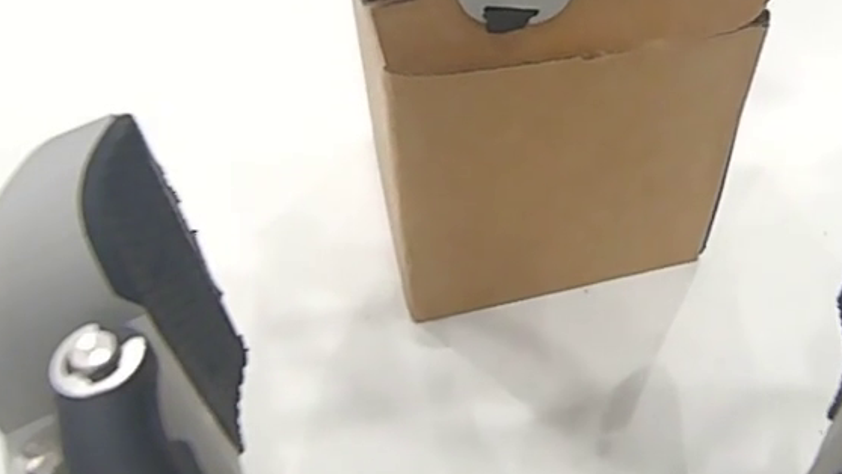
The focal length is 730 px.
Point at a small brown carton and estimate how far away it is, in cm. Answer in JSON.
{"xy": [560, 130], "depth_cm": 16.1}
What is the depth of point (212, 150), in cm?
23.7
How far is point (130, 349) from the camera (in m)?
0.080
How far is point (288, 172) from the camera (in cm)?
22.9
